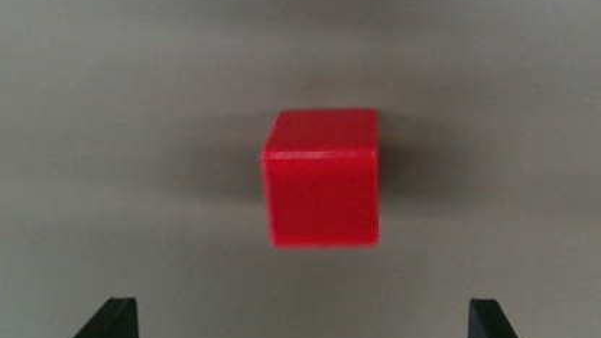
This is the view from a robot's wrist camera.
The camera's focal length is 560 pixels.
Find the true width of the red block at (321, 152). (in cm)
=> 4.8 centimetres.
